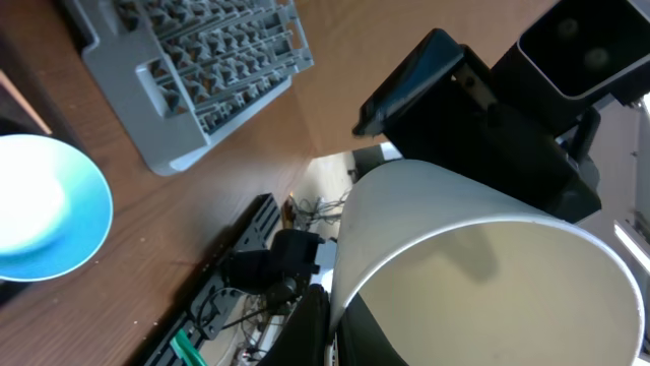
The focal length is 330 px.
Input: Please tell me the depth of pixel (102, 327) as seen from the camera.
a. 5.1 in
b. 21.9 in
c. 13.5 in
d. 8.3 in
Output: c. 13.5 in
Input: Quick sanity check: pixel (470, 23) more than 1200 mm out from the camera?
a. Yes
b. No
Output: b. No
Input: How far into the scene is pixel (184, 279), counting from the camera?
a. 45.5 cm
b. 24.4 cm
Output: a. 45.5 cm
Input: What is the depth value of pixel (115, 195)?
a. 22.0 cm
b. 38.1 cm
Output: b. 38.1 cm
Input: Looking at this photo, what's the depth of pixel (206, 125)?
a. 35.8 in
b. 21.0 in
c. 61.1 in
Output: b. 21.0 in
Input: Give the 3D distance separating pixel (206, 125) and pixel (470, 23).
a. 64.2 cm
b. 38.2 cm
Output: a. 64.2 cm
